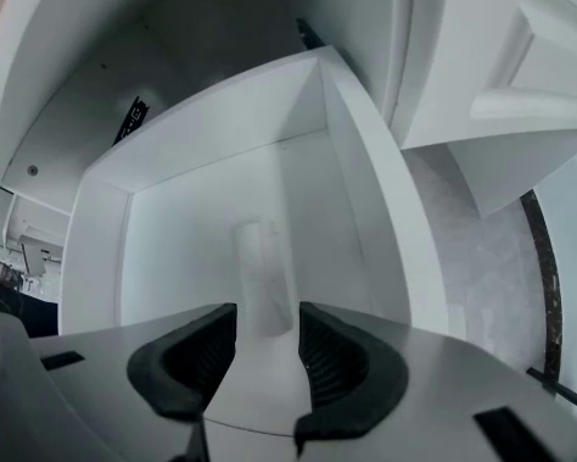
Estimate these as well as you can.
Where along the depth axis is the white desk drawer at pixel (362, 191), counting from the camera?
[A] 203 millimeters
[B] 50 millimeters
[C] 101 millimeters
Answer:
C
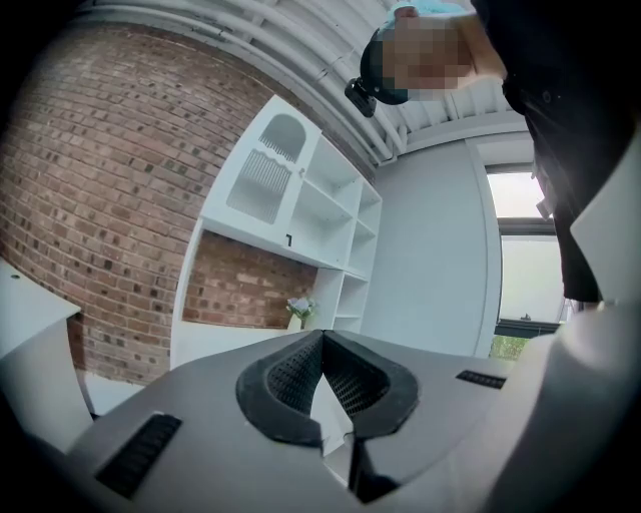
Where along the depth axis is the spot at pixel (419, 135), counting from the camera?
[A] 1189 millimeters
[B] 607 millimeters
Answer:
A
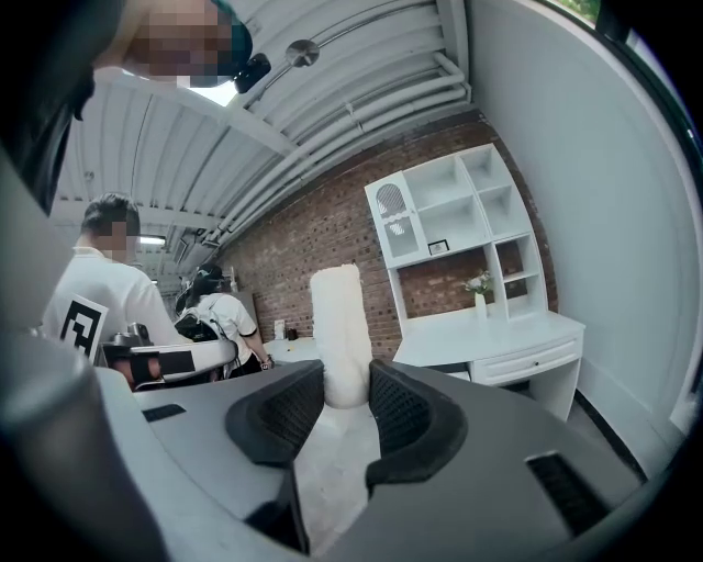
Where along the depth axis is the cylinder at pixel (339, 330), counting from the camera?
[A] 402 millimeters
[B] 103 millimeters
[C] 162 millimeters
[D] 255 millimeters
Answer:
B
